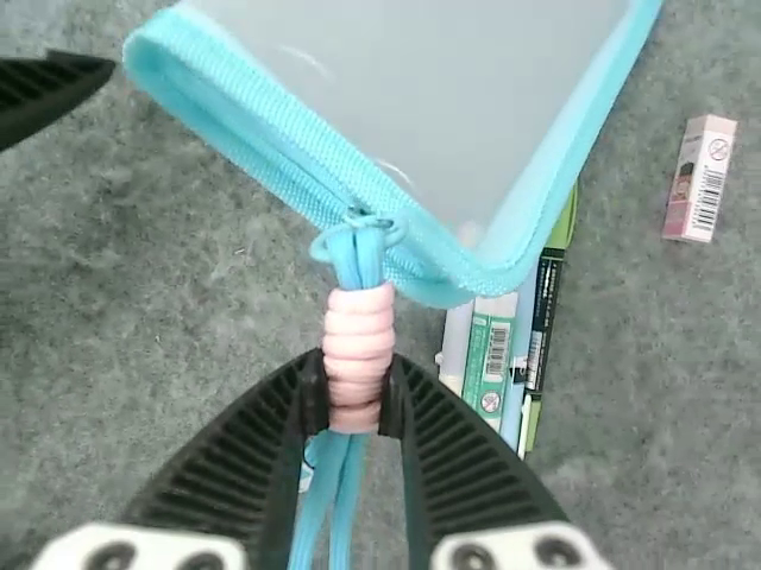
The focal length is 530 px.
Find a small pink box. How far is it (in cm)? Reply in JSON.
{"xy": [696, 179], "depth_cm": 26.4}
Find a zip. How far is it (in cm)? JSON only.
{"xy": [357, 225], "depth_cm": 12.0}
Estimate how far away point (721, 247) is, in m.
0.279
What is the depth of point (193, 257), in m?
0.240
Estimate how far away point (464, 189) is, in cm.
25.5
